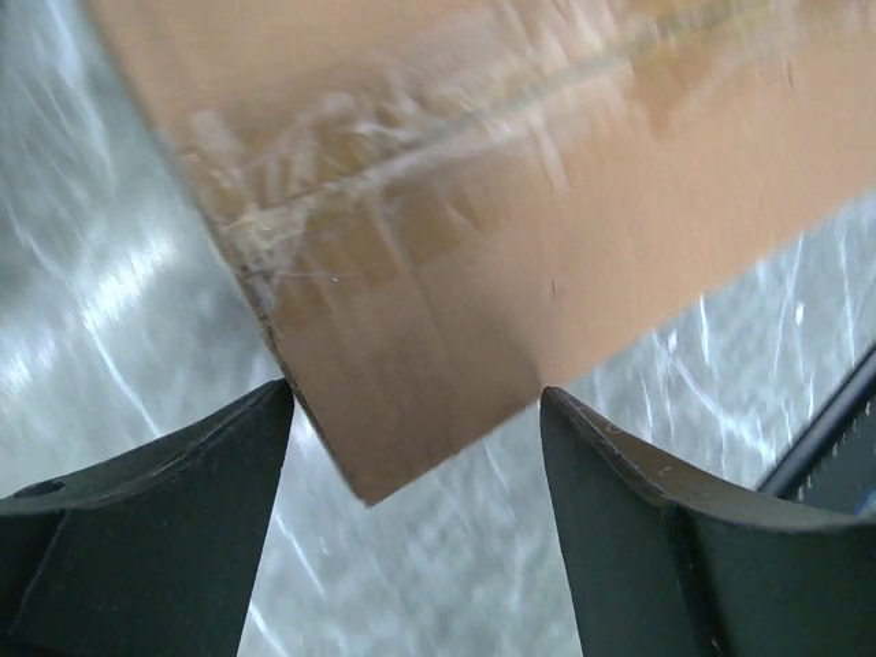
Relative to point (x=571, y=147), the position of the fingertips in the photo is lower.
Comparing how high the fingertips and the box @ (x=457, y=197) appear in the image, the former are lower.
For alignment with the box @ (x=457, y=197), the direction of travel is right.
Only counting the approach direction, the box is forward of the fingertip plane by 34 mm.
